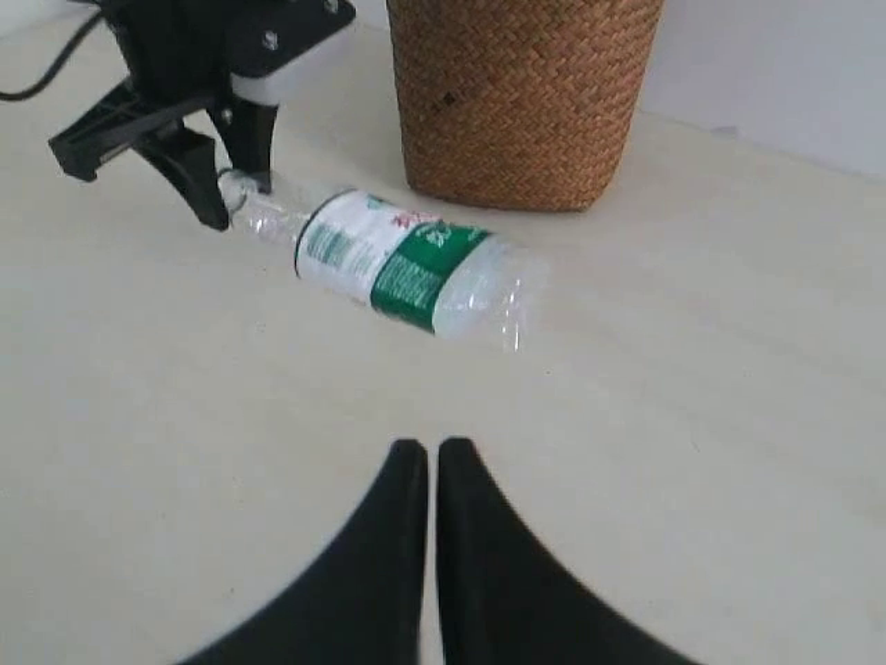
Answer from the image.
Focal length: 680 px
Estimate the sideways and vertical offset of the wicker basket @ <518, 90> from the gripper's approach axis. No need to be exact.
It's 0.06m right and 0.04m up.

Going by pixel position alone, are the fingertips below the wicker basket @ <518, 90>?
Yes.

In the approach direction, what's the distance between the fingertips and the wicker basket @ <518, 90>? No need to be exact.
0.41m more.

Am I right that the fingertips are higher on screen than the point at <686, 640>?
Yes.

